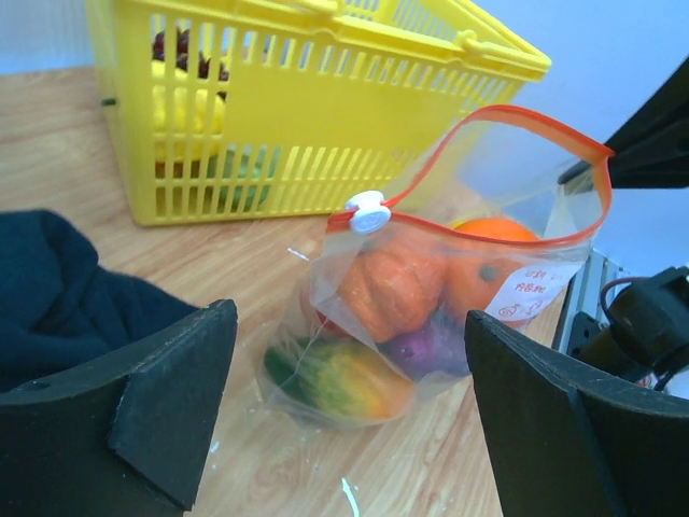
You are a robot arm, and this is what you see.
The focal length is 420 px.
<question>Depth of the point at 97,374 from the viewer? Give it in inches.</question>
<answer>Roughly 3.2 inches</answer>
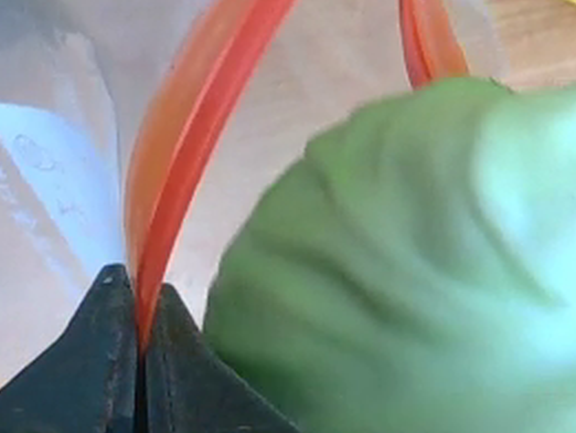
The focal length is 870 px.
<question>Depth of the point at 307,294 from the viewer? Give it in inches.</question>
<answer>Roughly 4.8 inches</answer>
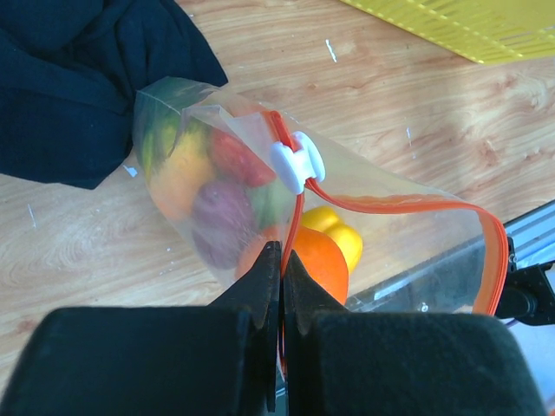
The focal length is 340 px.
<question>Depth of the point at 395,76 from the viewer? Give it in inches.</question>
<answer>Roughly 16.3 inches</answer>
